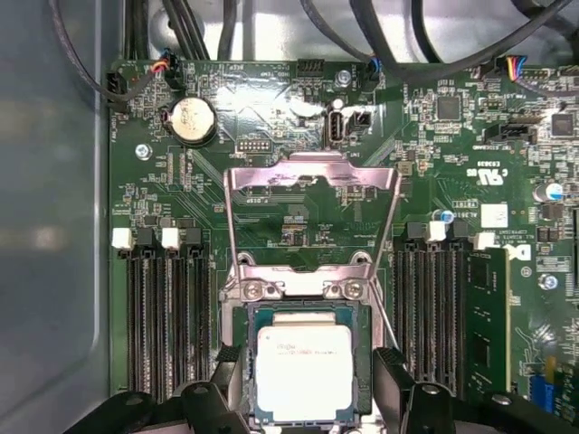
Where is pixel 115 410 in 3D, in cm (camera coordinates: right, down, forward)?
(-4.6, 5.0, 9.5)

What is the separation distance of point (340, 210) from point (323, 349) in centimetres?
6.5

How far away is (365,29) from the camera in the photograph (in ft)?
0.43

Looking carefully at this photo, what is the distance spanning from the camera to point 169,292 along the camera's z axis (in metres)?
0.17

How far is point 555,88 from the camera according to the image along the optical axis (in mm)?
178

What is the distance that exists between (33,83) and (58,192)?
3.8cm

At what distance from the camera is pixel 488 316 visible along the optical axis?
15.1 centimetres

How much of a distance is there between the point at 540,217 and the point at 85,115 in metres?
0.22

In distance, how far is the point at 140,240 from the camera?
15.2 centimetres

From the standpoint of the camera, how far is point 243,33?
187mm

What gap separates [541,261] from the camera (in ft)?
0.58

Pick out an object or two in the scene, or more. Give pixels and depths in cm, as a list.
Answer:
- small flat square silver-topped cpu (304,370): 16.3 cm
- white sticker (494,214): 17.5 cm
- green motherboard (433,181): 17.5 cm

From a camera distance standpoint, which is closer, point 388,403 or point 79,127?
point 388,403

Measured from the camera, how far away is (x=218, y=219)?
170mm

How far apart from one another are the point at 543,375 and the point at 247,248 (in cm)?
15.6

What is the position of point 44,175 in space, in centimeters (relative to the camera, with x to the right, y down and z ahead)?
(-8.6, -1.6, 12.6)

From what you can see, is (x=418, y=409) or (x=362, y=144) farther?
(x=362, y=144)
